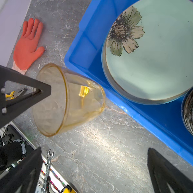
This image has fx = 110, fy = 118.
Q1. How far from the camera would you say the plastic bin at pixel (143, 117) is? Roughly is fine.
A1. roughly 18 cm

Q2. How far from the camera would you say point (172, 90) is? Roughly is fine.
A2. roughly 21 cm

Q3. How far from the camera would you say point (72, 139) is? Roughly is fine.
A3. roughly 33 cm

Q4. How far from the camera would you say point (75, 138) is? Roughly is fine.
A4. roughly 33 cm

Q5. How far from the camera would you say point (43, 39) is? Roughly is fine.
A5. roughly 38 cm

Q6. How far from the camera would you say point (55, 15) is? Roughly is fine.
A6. roughly 36 cm

